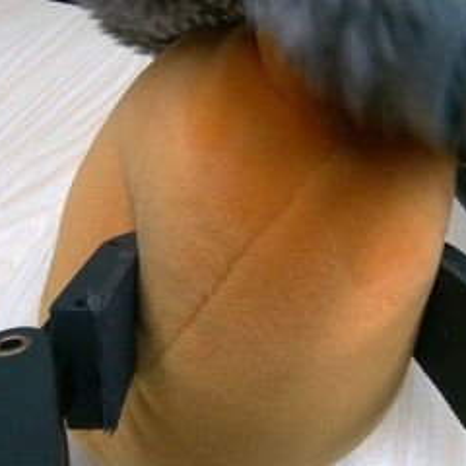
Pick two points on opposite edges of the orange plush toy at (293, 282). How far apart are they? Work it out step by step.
Real span ~ 8.6 cm
Endpoints: (64, 212), (418, 321)
Span in the image = sqrt((418 - 64)**2 + (321 - 212)**2) = 370 px
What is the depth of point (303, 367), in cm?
7.3
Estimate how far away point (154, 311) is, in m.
0.079
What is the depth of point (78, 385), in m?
0.069
